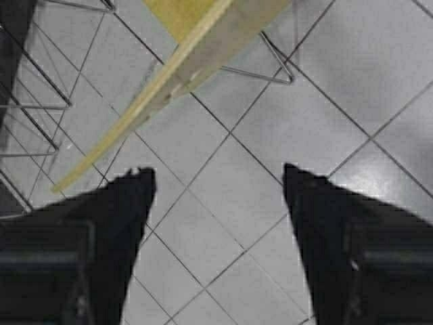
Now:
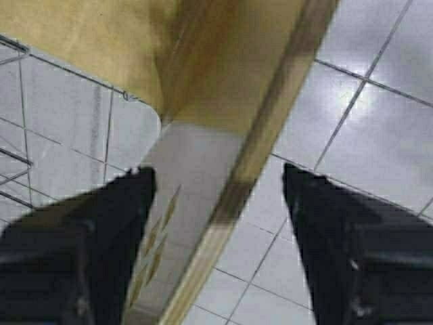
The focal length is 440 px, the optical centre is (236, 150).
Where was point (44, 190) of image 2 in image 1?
[70, 132]
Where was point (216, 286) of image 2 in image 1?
[174, 279]
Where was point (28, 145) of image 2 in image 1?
[75, 87]
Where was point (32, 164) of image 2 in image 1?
[70, 104]
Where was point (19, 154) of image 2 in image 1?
[65, 92]
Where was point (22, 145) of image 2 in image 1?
[71, 85]
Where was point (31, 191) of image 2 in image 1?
[58, 129]
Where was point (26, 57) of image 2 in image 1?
[110, 13]
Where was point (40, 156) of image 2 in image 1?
[80, 102]
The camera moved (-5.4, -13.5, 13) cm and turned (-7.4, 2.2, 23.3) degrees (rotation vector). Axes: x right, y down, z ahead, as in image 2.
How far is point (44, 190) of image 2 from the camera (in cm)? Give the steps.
Same point in image 1: (70, 132)
Lens distortion: small
Without the rotation = (70, 132) rotated by (7.4, -2.2, -23.3) degrees = (45, 148)
Disparity in y = 148 − 190 = -42 px
Pixels from centre = 148 − 150 = -2 px
Depth = (focal length × move down − pixels from centre × move ahead) ÷ disparity = (440 × (-13.5) − (-2) × 13) ÷ (-42) = (-5940 − (-26)) ÷ (-42) = -5914 ÷ (-42) = 140.8 cm
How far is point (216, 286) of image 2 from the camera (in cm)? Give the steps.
Same point in image 1: (174, 279)
Lens distortion: small
Without the rotation = (174, 279) rotated by (7.4, -2.2, -23.3) degrees = (203, 238)
Disparity in y = 238 − 286 = -48 px
Pixels from centre = 238 − 150 = 88 px
Depth = (focal length × move down − pixels from centre × move ahead) ÷ disparity = (440 × (-13.5) − 88 × 13) ÷ (-48) = (-5940 − 1144) ÷ (-48) = -7084 ÷ (-48) = 147.6 cm
